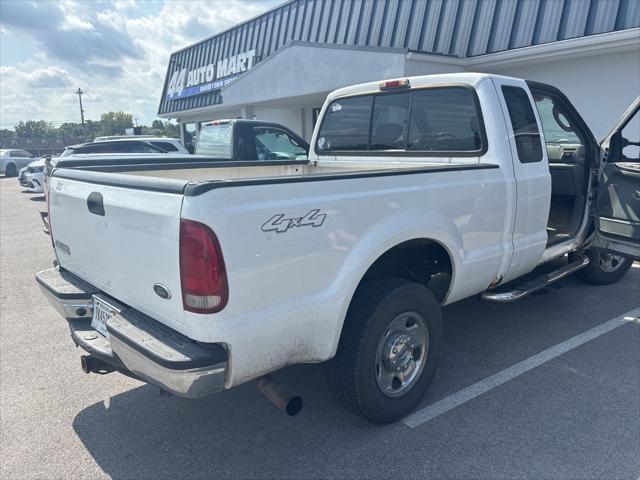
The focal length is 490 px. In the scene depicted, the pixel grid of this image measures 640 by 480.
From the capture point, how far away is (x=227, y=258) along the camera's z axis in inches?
84.0

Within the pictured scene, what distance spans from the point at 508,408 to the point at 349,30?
12.6 metres

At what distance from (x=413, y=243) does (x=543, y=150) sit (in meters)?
1.73

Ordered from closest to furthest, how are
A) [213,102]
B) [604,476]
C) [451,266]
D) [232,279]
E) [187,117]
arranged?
1. [232,279]
2. [604,476]
3. [451,266]
4. [213,102]
5. [187,117]

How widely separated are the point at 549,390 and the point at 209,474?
7.69 feet

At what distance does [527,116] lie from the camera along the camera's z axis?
12.9 feet

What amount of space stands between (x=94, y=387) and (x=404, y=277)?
2423 millimetres

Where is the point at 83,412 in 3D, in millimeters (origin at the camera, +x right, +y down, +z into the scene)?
(-1592, 1161, 3275)

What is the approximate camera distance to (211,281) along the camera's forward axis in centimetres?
214

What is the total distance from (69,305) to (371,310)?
1.85 m

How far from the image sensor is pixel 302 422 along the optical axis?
10.2 feet

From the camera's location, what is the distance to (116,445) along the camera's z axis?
2918mm

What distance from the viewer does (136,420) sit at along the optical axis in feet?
10.4

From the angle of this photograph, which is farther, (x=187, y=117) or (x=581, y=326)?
(x=187, y=117)

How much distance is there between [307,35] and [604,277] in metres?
12.5

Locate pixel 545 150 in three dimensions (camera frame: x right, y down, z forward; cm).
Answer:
(187, -74, 404)

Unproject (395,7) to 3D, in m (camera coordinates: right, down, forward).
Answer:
(1.91, -5.89, 12.33)

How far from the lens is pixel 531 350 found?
4.04m

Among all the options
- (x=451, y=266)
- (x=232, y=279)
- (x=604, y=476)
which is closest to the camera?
(x=232, y=279)

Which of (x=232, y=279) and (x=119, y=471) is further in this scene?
(x=119, y=471)

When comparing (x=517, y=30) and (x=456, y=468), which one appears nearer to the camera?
(x=456, y=468)

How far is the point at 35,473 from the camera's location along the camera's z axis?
8.81 ft

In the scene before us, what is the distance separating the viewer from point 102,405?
3.36 meters
